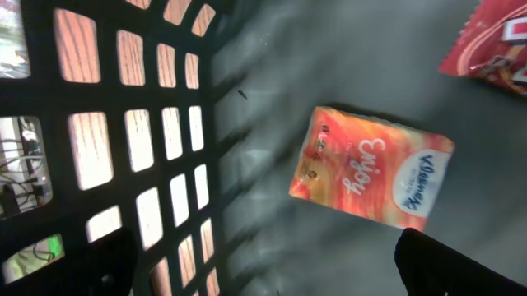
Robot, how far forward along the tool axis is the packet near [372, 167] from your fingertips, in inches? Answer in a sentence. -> Moving straight along its axis, the tool tip reaches the level of the packet near [372, 167] after 1.9 in.
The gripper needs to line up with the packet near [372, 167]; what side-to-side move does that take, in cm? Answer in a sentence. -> The sideways correction needed to align the end effector with the packet near [372, 167] is 5.5 cm right.
